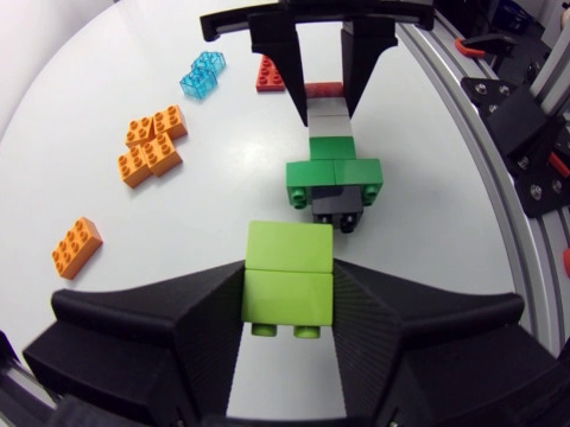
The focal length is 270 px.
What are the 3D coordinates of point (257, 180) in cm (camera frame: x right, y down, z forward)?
(-2.5, -2.8, 23.5)

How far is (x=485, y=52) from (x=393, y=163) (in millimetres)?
213

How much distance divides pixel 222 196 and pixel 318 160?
99 mm

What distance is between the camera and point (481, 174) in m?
0.212

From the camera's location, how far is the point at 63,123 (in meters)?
0.314

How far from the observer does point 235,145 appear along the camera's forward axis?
25.2 centimetres

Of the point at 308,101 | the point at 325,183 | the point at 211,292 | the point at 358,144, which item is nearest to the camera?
the point at 211,292

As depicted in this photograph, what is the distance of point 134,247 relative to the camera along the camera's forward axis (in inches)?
8.76

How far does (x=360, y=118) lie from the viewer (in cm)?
25.1

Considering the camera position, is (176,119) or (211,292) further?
(176,119)

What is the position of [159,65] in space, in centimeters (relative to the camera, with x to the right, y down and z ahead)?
(-18.8, -21.6, 32.5)

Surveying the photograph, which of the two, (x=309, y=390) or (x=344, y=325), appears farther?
(x=309, y=390)

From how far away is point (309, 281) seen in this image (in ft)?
0.313

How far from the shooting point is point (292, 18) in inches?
5.27

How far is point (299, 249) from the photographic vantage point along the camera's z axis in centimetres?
10.0

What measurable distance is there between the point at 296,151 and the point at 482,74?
0.795 ft

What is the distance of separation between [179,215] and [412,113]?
25.4cm
